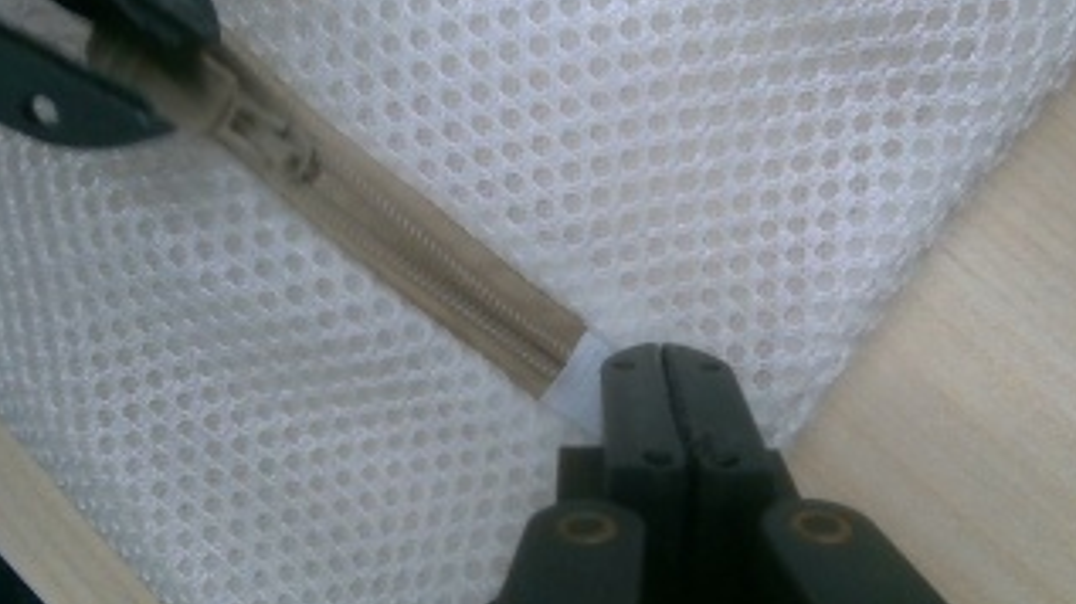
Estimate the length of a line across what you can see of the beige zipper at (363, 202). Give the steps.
True span ≈ 1.4 cm
Endpoints: (333, 243), (388, 170)
Span in the image = √((388 − 333)² + (243 − 170)²) = 91 px
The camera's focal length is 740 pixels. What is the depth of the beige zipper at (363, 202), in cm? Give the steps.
Depth = focal length × true span ÷ span in the image = 740 × 1.4 ÷ 91 = 11.4 cm
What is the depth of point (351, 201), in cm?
11.0
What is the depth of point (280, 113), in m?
0.110
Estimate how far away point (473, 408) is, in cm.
10.9
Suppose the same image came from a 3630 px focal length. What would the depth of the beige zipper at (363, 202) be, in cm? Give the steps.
Depth = focal length × true span ÷ span in the image = 3630 × 1.4 ÷ 91 = 55.8 cm
